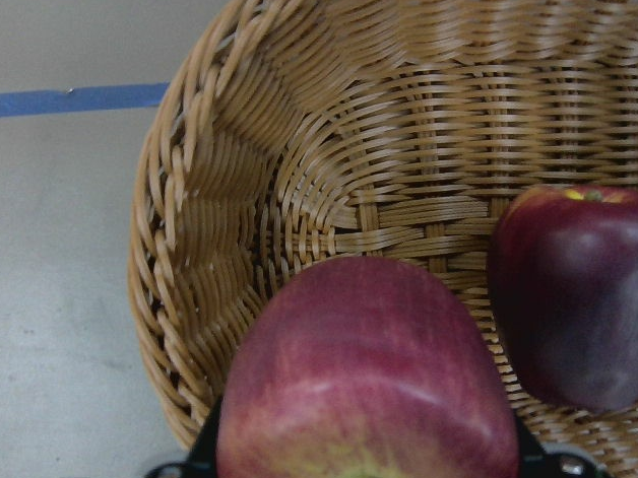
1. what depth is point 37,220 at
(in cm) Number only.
20.9
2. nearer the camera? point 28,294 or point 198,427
point 198,427
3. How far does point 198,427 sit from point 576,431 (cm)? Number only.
18.1
